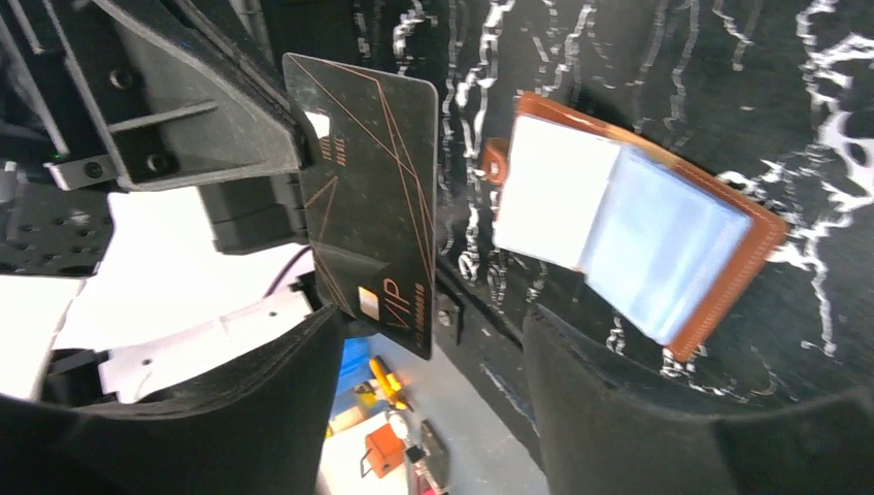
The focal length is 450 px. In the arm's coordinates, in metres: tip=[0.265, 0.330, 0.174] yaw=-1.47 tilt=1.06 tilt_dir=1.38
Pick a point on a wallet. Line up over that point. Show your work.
Wallet: pixel (669, 239)
Going straight down, the gripper lands at: (432, 309)
Error right in the picture ≈ -0.008 m (measured parallel to the ground, though from here the point appears right of the landing spot)
Error up in the picture ≈ -0.026 m (measured parallel to the ground, though from here the point appears above the landing spot)
Picture right, in the arm's axes = (cos(yaw), sin(yaw)) = (cos(-1.47), sin(-1.47)) = (0.101, -0.995)
Picture up, in the arm's axes = (-sin(yaw), cos(yaw)) = (0.995, 0.101)
Move = error right × picture right + error up × picture up = -0.008 × (0.101, -0.995) + (-0.026) × (0.995, 0.101) = (-0.027, 0.005) m
Target = tip + move = (0.265, 0.330) + (-0.027, 0.005) = (0.238, 0.335) m
Distance to move = √((-0.027)² + 0.005²) = 0.027 m
Already lined up (within 0.02 m)? 0.027 ≥ 0.02, so no
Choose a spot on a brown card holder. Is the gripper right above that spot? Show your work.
Brown card holder: pixel (766, 234)
Going straight down, the gripper lands at: (432, 309)
Error right in the picture ≈ 0.031 m
Error up in the picture ≈ -0.003 m
Picture right, in the arm's axes = (cos(yaw), sin(yaw)) = (cos(-1.47), sin(-1.47)) = (0.101, -0.995)
Picture up, in the arm's axes = (-sin(yaw), cos(yaw)) = (0.995, 0.101)
Move = error right × picture right + error up × picture up = 0.031 × (0.101, -0.995) + (-0.003) × (0.995, 0.101) = (0.000, -0.031) m
Target = tip + move = (0.265, 0.330) + (0.000, -0.031) = (0.265, 0.299) m
Distance to move = √(0.000² + (-0.031)²) = 0.031 m
Lined up (within 0.02 m)? 0.031 ≥ 0.02, so no
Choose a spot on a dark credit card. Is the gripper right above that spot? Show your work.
Dark credit card: pixel (368, 180)
Going straight down, the gripper lands at: (432, 309)
Error right in the picture ≈ -0.010 m
Error up in the picture ≈ 0.046 m
Picture right, in the arm's axes = (cos(yaw), sin(yaw)) = (cos(-1.47), sin(-1.47)) = (0.101, -0.995)
Picture up, in the arm's axes = (-sin(yaw), cos(yaw)) = (0.995, 0.101)
Move = error right × picture right + error up × picture up = -0.010 × (0.101, -0.995) + 0.046 × (0.995, 0.101) = (0.045, 0.015) m
Target = tip + move = (0.265, 0.330) + (0.045, 0.015) = (0.310, 0.345) m
Distance to move = √(0.045² + 0.015²) = 0.047 m
Lined up (within 0.02 m)? 0.047 ≥ 0.02, so no
